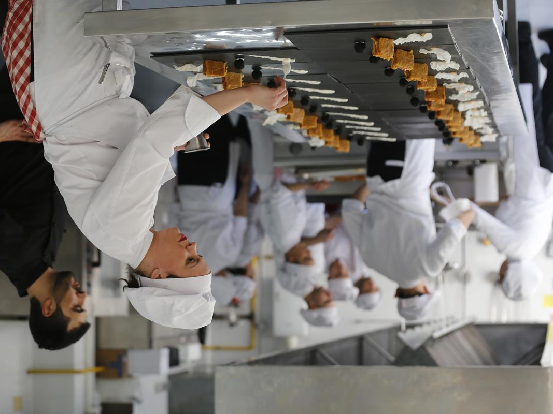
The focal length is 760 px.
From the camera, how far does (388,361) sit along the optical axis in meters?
6.81

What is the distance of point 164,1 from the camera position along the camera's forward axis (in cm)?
350

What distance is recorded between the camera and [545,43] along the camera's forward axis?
15.1 feet

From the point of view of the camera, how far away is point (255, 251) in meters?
5.38

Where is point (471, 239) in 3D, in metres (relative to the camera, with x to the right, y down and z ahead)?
(2.12, 0.36, 8.28)

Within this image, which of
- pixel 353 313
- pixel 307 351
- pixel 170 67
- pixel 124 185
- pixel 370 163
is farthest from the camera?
pixel 353 313

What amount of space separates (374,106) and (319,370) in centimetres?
120

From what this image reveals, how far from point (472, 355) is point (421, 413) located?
3036 mm

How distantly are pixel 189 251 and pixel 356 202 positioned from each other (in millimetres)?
2666

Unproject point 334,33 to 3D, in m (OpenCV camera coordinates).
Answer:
(0.14, -0.42, 1.84)

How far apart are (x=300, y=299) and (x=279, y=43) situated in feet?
21.8

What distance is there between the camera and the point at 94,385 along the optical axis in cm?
621

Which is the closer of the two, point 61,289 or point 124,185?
point 124,185

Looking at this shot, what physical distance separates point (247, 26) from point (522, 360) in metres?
5.72

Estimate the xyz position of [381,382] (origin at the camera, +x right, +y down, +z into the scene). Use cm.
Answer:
(44, 74, 322)

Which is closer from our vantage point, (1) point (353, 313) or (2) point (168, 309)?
(2) point (168, 309)

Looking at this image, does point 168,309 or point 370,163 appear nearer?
point 168,309

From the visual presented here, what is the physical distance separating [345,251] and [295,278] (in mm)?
1368

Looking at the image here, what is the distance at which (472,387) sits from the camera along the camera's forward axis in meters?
3.17

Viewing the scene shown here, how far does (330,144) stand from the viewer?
11.1 feet

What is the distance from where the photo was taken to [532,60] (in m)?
4.17

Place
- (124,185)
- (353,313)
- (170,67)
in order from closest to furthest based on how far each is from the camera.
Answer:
(124,185) < (170,67) < (353,313)

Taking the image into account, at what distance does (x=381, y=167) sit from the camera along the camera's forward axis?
12.9ft
